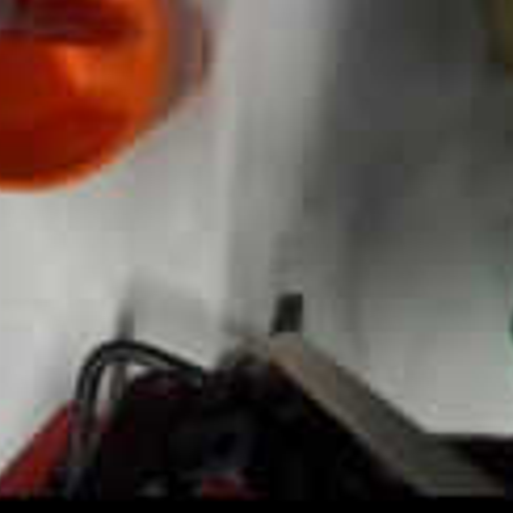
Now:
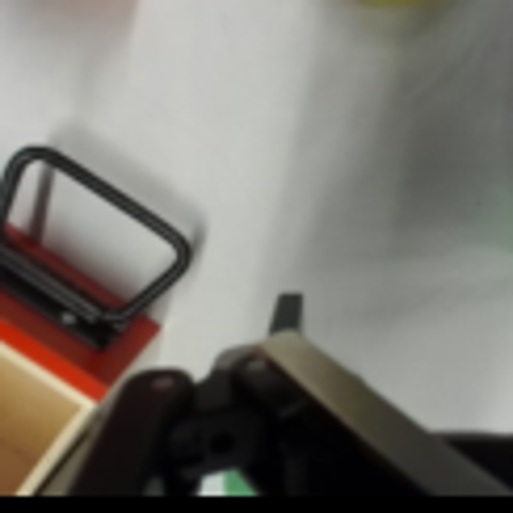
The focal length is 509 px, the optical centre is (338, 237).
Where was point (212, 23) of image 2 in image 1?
[318, 133]
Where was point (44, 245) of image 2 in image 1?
hidden
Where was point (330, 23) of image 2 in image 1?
[482, 112]
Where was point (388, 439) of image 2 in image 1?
on the gripper
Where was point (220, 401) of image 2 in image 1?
on the gripper
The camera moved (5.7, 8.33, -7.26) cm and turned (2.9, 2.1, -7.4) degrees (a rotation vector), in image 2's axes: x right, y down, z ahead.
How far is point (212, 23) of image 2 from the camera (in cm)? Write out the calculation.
Same point in image 1: (318, 133)
Lens distortion: small
Without the rotation = (318, 133) rotated by (-2.9, -2.1, 7.4) degrees = (311, 156)
Disparity in y = 156 − 23 = 133 px
Pixels from centre = 156 − 237 = -81 px
Depth = (focal length × move down − pixels from centre × move ahead) ÷ disparity = (509 × 8.33 − (-81) × (-7.26)) ÷ 133 = (4239.97 − 588.06) ÷ 133 = 3651.91 ÷ 133 = 27.5 cm
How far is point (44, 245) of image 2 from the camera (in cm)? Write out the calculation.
Same point in image 1: hidden, so can't triangulate
Depth ≈ 30.0 cm
